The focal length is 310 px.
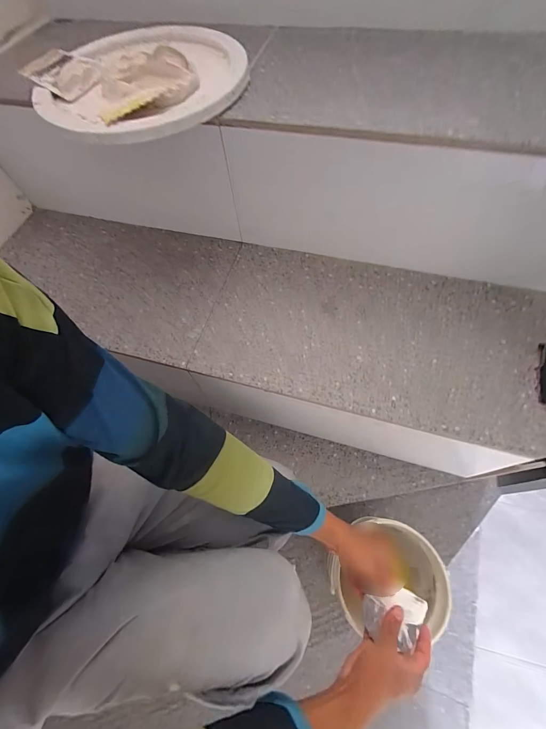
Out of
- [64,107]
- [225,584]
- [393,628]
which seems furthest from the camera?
[64,107]

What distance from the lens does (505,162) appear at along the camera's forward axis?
430mm

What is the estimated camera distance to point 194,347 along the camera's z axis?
50.6cm

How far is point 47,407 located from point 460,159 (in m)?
0.565

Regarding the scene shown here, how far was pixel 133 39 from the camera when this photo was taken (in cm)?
52.6

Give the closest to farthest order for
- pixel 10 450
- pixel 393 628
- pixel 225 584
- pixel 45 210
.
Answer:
1. pixel 10 450
2. pixel 225 584
3. pixel 393 628
4. pixel 45 210

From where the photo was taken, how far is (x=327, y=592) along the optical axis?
659 mm

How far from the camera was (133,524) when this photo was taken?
42.3 centimetres

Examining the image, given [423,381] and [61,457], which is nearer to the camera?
[61,457]

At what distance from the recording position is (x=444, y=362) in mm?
463

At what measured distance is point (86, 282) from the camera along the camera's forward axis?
59.1cm

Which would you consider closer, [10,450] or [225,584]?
[10,450]

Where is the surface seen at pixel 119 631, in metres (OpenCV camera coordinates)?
(-0.160, 0.279, 0.327)

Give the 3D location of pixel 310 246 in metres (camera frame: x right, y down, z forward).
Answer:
(0.077, -0.240, 0.636)

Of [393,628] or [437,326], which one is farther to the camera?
[437,326]

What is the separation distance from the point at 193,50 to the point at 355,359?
22.54 inches

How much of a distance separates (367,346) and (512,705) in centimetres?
167.2

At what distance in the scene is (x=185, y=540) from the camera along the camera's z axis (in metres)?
0.454

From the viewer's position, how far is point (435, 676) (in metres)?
1.063

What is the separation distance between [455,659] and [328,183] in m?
1.504

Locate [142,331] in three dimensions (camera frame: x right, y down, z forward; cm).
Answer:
(-22.3, -5.7, 53.4)

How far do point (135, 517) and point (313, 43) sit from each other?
0.792 metres

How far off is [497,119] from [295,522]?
537 mm
